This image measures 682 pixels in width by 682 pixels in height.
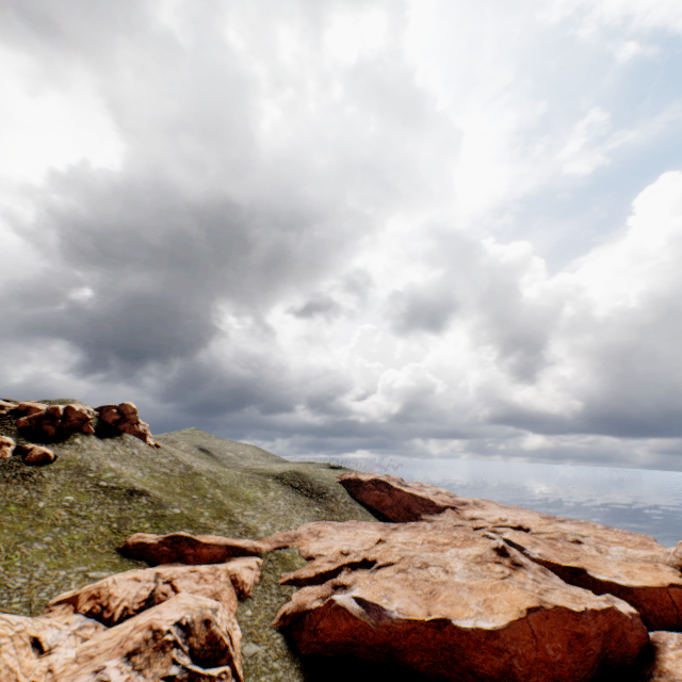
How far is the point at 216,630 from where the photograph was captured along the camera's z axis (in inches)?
1141

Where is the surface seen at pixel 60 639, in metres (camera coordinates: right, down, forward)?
(-22.30, 23.74, 27.08)

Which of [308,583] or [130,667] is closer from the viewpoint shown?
[130,667]

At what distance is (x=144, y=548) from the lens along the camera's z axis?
43000 mm

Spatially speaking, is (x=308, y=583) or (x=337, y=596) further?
(x=308, y=583)

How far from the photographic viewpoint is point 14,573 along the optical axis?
1328 inches

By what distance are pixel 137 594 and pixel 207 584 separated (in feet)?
23.0

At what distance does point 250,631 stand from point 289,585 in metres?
8.52

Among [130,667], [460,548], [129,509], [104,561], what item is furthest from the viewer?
[460,548]

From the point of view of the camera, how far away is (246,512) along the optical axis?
6012 centimetres

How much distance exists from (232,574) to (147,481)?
29.3m

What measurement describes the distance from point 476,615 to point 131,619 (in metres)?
33.2

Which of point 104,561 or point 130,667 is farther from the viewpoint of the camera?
point 104,561

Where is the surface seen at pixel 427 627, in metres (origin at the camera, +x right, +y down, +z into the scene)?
(8.51, 28.03, 33.41)

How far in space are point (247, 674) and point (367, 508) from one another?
49.2 m

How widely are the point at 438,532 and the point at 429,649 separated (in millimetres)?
30167

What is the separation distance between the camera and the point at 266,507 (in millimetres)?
64562

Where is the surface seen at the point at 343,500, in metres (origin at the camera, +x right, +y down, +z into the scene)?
(0.60, 35.74, 76.50)

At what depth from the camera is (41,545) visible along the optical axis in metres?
38.8

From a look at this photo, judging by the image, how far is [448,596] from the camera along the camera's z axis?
38750 millimetres

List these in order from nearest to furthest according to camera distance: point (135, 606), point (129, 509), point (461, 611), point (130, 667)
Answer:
1. point (130, 667)
2. point (135, 606)
3. point (461, 611)
4. point (129, 509)

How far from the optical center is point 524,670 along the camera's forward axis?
32469 millimetres

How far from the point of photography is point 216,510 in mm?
57594
